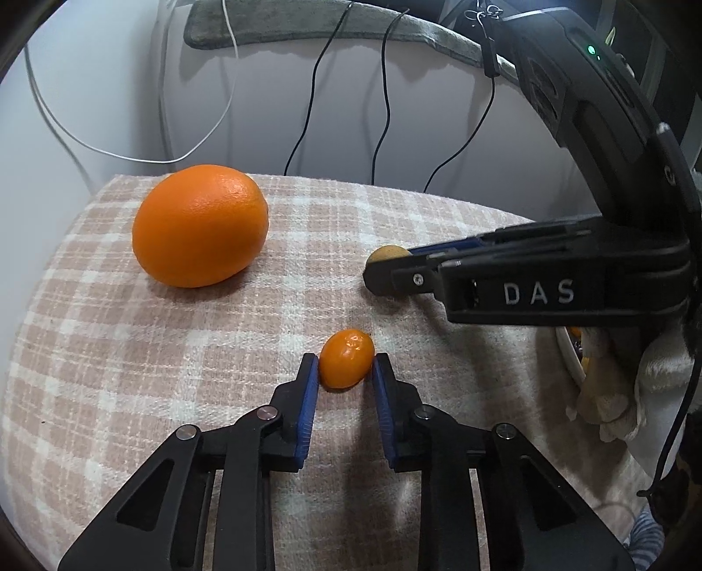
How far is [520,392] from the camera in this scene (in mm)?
138

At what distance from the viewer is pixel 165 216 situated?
3.87 inches

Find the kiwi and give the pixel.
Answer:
(388, 254)

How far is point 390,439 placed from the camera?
0.073m

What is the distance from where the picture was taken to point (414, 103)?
12.56 inches

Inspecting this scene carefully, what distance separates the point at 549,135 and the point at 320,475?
0.603 metres

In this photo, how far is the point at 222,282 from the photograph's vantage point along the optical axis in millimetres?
142

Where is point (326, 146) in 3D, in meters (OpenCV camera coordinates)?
(-0.030, -0.222, 0.370)

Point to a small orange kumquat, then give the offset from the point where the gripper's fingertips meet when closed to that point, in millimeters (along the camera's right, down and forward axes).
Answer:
(346,365), offset (0, -3, -17)

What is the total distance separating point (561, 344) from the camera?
0.495ft

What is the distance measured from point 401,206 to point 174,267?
0.186 m

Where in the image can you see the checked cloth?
(109, 374)

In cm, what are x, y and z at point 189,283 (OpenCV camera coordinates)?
(-8.0, -0.4, 12.1)

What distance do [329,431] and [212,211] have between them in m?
0.112

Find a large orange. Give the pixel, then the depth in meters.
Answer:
(200, 225), 0.106 meters

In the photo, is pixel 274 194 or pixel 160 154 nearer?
pixel 274 194

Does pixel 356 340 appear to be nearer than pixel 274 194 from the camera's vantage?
Yes

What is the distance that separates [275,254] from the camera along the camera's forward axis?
0.162 meters

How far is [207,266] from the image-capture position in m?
0.118

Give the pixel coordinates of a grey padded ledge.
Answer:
[329, 26]

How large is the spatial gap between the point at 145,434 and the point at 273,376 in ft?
0.231

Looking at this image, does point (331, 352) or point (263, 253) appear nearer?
point (331, 352)
